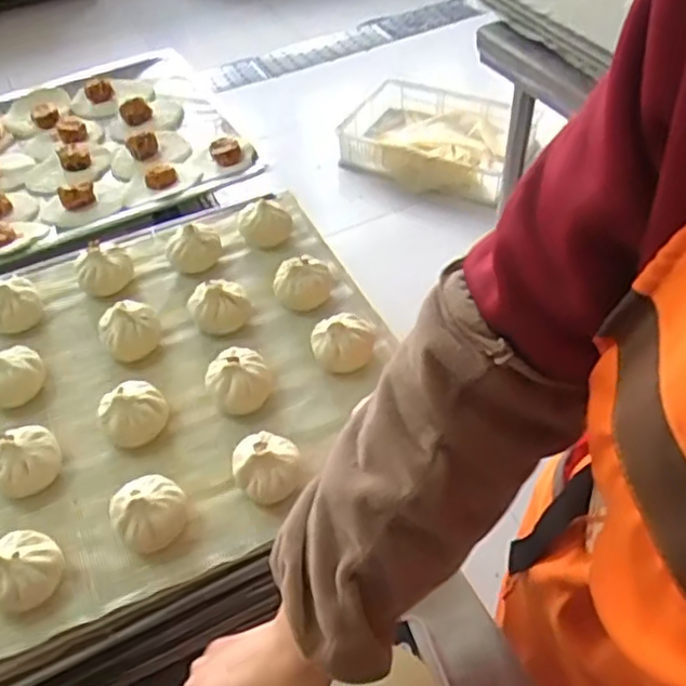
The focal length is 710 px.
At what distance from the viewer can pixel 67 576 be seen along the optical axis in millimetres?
514

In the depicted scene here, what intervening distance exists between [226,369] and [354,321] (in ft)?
0.41

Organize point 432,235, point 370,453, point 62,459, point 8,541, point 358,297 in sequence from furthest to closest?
point 432,235
point 358,297
point 62,459
point 8,541
point 370,453

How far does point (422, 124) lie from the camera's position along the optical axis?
2267 millimetres

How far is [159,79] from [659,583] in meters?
1.00

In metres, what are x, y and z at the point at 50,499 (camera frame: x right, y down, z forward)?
(-0.231, 0.123, 0.561)

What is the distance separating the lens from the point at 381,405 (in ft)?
1.33

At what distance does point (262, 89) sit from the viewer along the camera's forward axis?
266.3 cm

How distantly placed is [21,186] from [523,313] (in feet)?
2.47

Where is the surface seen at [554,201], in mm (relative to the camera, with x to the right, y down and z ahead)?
(92, -61, 308)

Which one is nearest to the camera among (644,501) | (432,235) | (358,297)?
(644,501)

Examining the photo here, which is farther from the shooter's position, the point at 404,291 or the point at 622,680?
the point at 404,291

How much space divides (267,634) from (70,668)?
0.573 feet

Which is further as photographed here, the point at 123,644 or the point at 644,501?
the point at 123,644

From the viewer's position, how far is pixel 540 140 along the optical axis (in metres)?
1.39

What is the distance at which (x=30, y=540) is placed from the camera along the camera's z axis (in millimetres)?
507

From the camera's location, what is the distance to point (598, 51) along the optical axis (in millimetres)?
1214

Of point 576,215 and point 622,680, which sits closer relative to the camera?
point 576,215

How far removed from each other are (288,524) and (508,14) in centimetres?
119.2

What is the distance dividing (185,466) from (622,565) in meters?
0.38

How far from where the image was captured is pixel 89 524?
1.802ft

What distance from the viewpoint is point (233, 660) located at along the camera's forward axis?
44.1 cm

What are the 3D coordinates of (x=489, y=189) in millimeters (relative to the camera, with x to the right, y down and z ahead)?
(428, -447, 2077)
